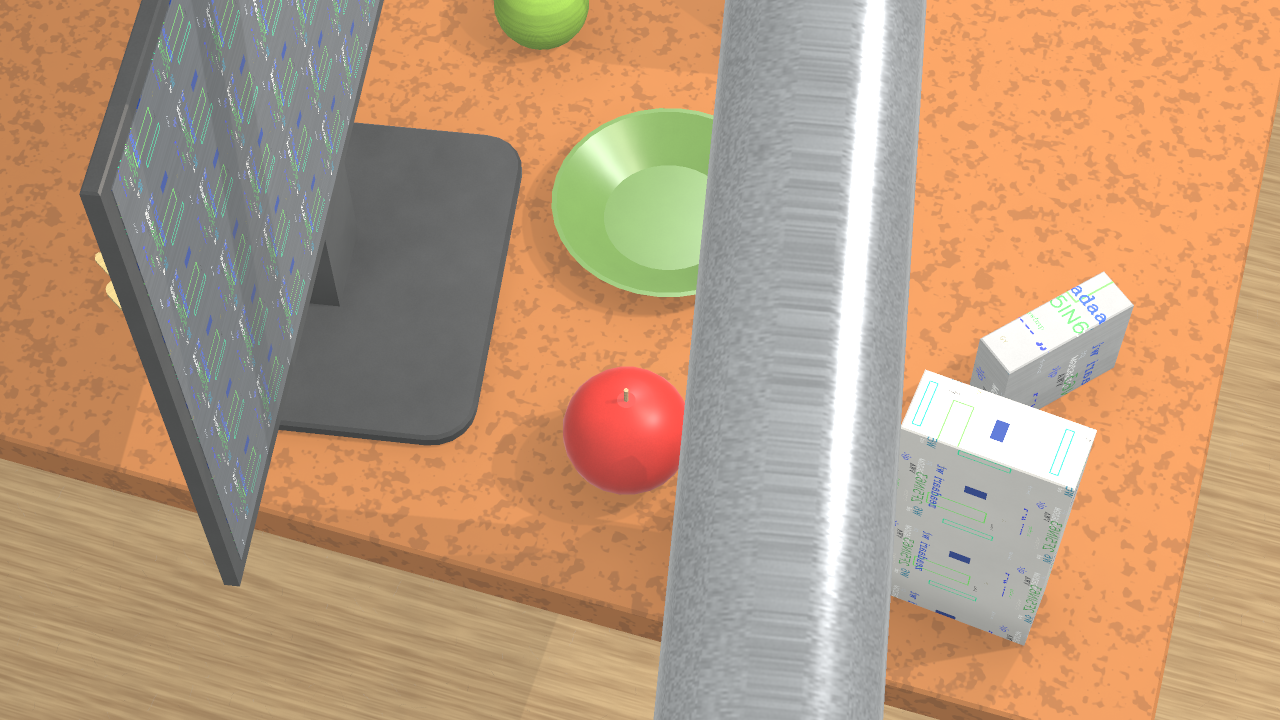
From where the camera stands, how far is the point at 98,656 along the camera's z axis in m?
2.11

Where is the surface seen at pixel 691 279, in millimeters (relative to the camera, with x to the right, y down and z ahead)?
(30, -48, 1316)

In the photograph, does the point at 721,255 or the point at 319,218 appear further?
the point at 319,218

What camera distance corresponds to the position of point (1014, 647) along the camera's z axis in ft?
3.94

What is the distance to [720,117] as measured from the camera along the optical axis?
523 millimetres

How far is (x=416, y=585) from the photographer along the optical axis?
2.15 m

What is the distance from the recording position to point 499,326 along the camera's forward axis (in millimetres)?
1314

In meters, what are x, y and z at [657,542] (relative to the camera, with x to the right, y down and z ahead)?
(0.010, 0.101, 1.237)

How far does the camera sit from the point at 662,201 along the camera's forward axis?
1357 mm

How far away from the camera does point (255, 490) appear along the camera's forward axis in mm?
1108

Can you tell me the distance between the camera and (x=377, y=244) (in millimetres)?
1334

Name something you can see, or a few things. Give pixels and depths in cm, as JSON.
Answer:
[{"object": "plate", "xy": [637, 200], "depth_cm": 135.8}]

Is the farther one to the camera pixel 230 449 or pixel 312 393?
pixel 312 393

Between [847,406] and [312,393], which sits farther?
[312,393]

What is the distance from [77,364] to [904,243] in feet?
2.90

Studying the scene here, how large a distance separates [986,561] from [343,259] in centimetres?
42.1

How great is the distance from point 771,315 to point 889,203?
0.04 meters

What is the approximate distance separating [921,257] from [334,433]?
1.197 feet
